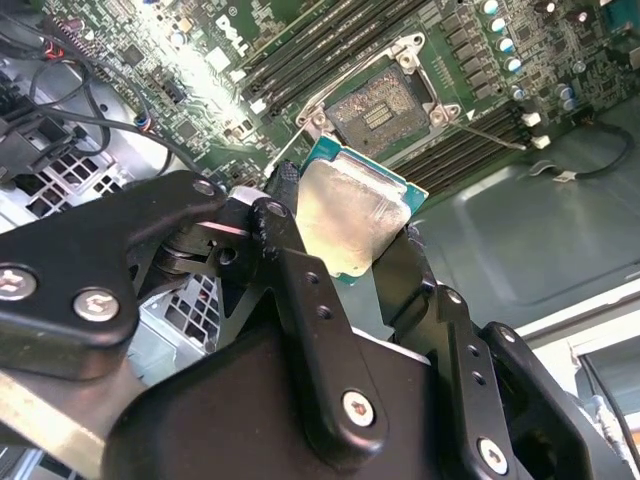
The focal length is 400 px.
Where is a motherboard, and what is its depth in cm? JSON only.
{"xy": [441, 89], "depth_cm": 27.4}
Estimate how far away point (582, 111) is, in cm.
28.0
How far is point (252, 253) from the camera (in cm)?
10.6
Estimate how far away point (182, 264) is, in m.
0.100
